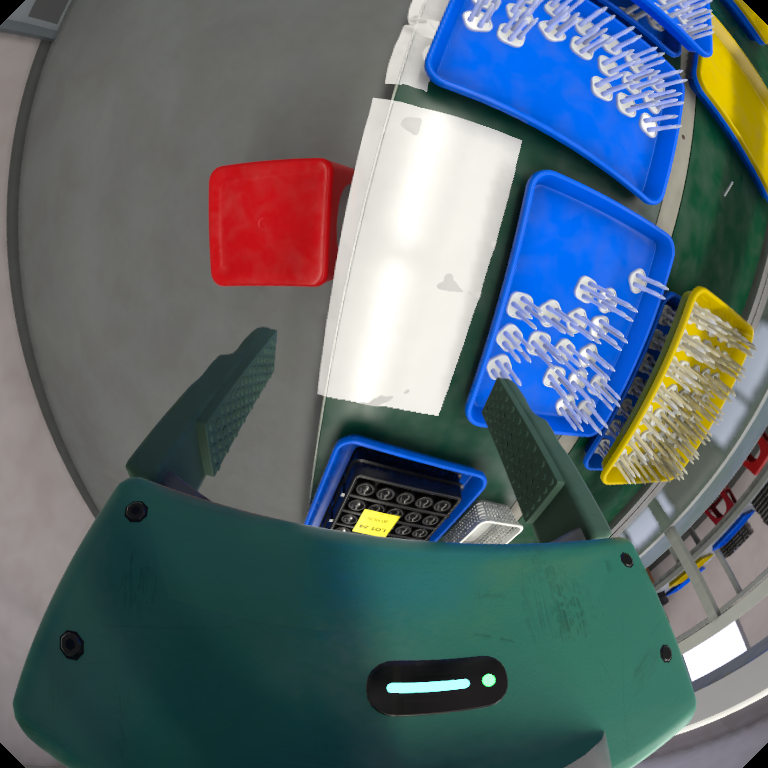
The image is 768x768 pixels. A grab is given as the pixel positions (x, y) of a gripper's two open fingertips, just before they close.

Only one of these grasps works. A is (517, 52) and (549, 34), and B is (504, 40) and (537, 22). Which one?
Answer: B

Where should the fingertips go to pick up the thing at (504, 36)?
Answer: [[498, 11], [534, 45]]

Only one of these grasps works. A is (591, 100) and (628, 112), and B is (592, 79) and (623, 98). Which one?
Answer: B

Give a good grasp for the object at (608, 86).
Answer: [[590, 70], [626, 94]]

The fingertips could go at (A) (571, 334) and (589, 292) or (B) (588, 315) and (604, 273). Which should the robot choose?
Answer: B

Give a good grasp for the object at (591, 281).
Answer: [[590, 310], [603, 279]]

